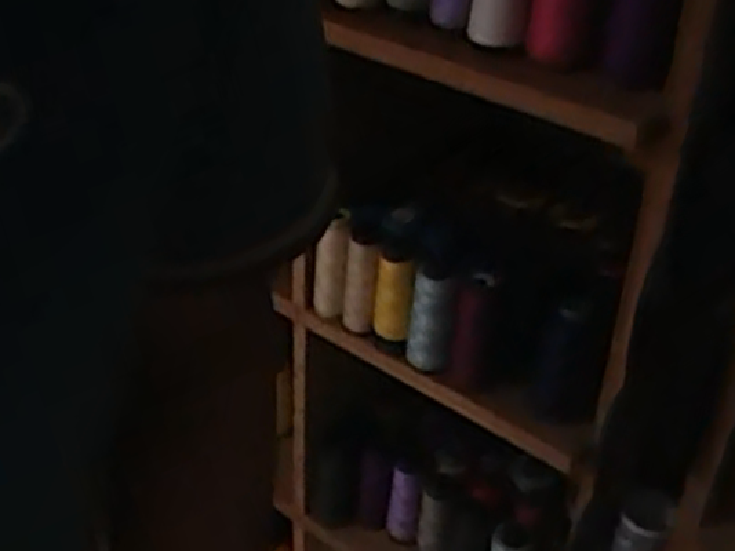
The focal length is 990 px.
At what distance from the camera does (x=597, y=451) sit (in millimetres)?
887

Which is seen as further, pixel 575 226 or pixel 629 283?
pixel 575 226

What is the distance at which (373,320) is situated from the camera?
95.5cm

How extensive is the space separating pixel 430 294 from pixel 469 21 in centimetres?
24.9

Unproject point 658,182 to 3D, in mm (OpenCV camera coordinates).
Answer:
(206, -66, 701)

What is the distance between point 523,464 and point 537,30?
567mm

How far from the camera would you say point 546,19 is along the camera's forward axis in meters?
0.73

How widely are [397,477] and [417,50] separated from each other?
1.728ft

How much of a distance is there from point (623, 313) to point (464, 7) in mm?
275

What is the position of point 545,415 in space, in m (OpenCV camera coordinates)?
(0.159, 0.125, 0.888)

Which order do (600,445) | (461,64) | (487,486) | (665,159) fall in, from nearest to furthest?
(665,159)
(461,64)
(600,445)
(487,486)

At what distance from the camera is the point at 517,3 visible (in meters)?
0.74

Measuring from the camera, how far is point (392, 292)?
3.027ft

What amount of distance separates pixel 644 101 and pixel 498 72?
11.4cm

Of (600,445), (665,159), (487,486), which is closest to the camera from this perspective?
(665,159)

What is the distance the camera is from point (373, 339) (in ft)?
3.19

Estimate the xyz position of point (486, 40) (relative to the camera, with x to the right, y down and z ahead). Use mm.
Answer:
(92, -183, 765)

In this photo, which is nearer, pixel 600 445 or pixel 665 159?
pixel 665 159

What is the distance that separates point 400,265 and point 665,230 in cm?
26.1

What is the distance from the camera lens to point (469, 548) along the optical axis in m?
1.07

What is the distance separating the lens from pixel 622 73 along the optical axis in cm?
71.6

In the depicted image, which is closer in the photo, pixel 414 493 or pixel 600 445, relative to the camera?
pixel 600 445

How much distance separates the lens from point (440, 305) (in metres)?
0.89
